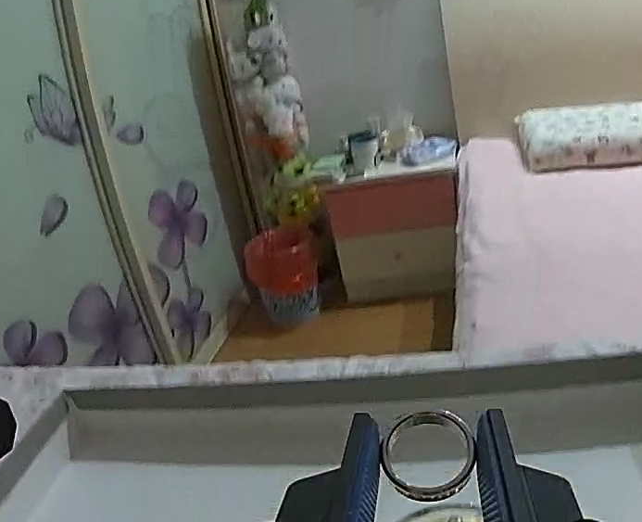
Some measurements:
Assess if the point at (353, 191) is at a larger distance from the camera than the point at (525, 238). Yes
I'm trying to tell which is farther from the camera, the point at (433, 331) or the point at (488, 397). That would be the point at (433, 331).
Estimate the camera's range to the point at (159, 146). No need to be exact. I'd estimate 1.8 m.
Checking: how far is the point at (333, 219) from my camera right now? No need to be exact. About 2.0 m from the camera.
Would the point at (347, 325) be more than 4.5 m from the camera in this shot? No
how far is it the point at (488, 397) to the point at (159, 146)
No need to be exact. Just about 1.7 m.
